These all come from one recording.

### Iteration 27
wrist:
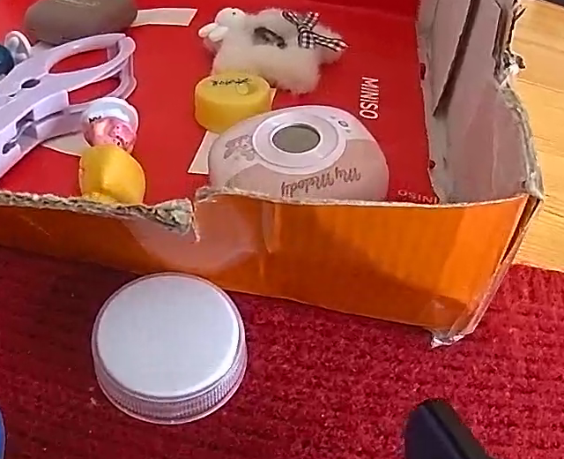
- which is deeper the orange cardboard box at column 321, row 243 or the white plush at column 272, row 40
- The white plush.
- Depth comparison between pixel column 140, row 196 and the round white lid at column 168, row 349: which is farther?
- Pixel column 140, row 196.

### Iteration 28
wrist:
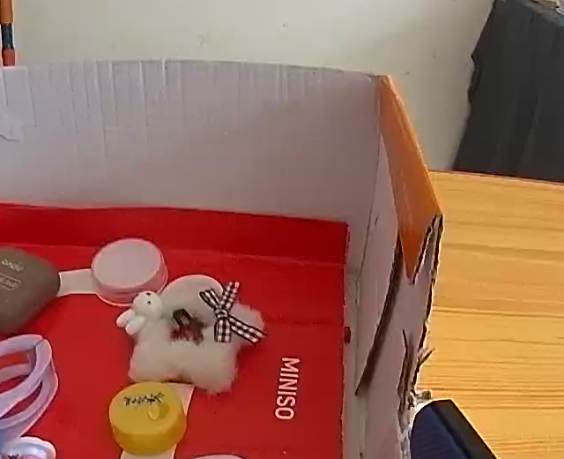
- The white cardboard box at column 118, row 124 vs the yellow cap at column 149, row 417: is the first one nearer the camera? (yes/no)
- No.
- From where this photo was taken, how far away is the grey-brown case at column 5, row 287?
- 240 millimetres.
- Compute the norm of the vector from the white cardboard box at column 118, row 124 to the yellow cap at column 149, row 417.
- 149 millimetres.
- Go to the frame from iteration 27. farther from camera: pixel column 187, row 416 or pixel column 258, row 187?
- Pixel column 258, row 187.
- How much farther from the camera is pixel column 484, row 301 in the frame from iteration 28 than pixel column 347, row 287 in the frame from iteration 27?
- 158 millimetres.
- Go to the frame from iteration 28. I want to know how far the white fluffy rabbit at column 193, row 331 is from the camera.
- 233 millimetres.
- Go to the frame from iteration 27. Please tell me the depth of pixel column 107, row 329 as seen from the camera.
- 129 millimetres.
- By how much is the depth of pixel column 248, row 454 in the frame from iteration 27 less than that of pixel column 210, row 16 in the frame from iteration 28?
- 1071 millimetres.
